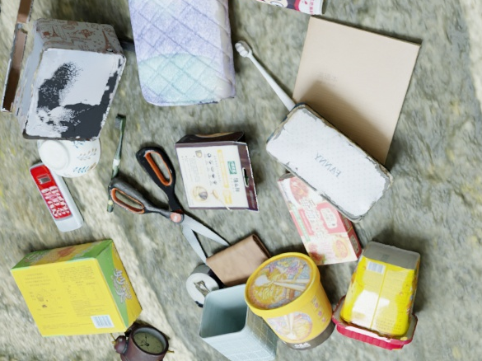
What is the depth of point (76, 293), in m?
1.369
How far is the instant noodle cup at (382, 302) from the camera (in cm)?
109.9
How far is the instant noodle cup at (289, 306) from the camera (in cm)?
116.4
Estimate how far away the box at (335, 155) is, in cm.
103.7
